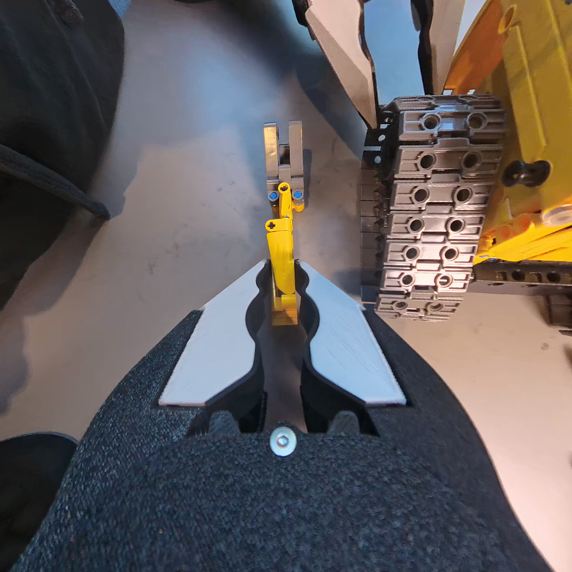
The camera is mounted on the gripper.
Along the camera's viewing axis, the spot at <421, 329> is 150 millimeters out.
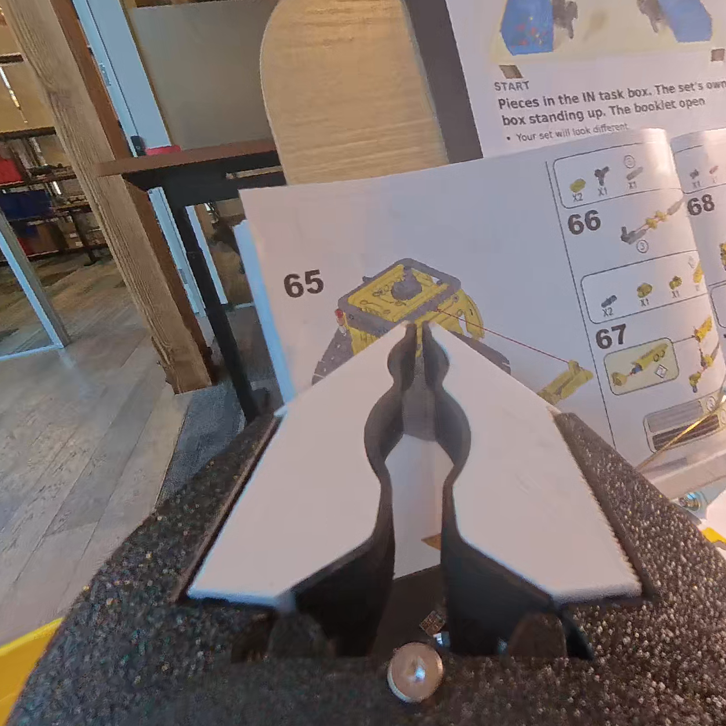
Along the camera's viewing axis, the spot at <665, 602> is 57 millimeters out.
